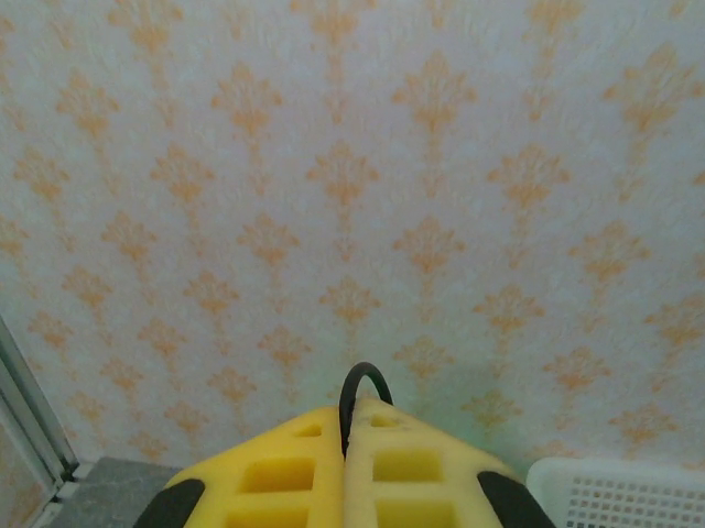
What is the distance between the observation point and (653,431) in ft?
1.377

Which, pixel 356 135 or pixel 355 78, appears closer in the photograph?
pixel 355 78

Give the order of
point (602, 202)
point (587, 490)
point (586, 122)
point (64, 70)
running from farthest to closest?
point (587, 490) > point (64, 70) > point (602, 202) > point (586, 122)

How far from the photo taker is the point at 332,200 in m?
0.363

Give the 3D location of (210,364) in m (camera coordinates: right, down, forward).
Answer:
(-0.152, 0.112, 0.484)

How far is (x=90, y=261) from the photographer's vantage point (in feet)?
1.450

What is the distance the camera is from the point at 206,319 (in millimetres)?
453

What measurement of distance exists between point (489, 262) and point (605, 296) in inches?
3.97

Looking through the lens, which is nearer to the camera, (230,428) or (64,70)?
(64,70)

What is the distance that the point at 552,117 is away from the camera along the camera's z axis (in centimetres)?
30.3

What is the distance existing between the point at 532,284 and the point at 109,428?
55.9 cm

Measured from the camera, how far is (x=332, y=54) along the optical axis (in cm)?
30.8

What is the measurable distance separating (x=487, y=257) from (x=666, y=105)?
0.522ft

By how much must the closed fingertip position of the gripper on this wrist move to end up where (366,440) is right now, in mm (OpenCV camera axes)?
(2, -5, -21)

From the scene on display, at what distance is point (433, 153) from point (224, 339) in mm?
288

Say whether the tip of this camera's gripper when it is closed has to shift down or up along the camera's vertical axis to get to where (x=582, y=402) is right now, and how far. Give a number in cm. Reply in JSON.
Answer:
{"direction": "down", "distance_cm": 9.9}

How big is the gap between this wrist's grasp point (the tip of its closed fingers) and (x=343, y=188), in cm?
28.0

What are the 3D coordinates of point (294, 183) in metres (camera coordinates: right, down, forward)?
(-0.044, -0.068, 0.361)

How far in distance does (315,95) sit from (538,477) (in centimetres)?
42.1

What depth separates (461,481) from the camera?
6.1 cm

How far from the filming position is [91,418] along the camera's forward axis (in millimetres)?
572

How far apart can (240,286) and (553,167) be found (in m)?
0.293

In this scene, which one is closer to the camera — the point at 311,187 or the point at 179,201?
the point at 311,187

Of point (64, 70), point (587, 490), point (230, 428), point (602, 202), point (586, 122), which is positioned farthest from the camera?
point (230, 428)

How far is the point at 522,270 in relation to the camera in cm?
36.3

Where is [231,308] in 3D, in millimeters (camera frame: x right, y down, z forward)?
(-117, 44, 439)

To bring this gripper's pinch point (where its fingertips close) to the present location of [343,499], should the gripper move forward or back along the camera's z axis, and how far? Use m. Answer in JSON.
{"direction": "back", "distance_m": 0.035}
